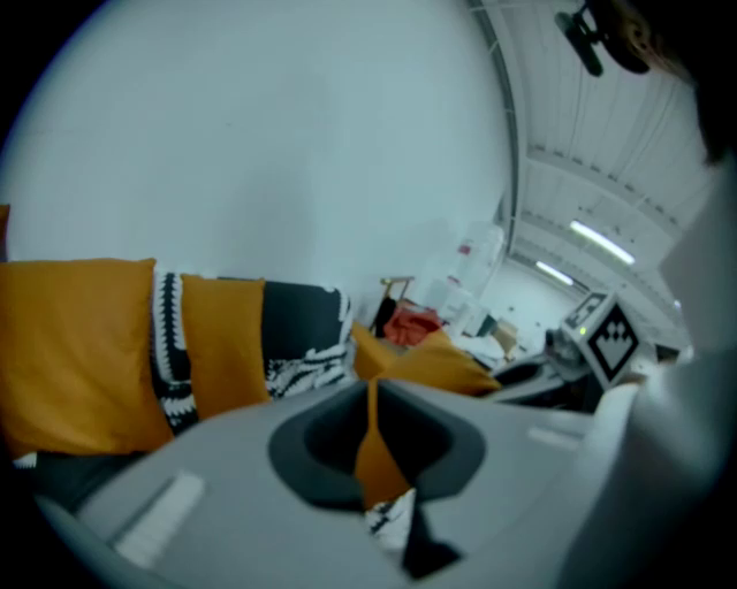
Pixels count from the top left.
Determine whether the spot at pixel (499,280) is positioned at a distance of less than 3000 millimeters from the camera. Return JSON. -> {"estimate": false}
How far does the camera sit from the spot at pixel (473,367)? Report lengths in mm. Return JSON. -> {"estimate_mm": 169}
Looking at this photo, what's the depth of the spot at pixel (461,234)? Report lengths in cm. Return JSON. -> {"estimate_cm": 129}
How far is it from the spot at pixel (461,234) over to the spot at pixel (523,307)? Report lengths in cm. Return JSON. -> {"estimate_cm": 573}
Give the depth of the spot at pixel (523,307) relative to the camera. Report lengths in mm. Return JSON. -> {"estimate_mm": 4735}
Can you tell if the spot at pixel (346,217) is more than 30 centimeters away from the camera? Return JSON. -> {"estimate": true}
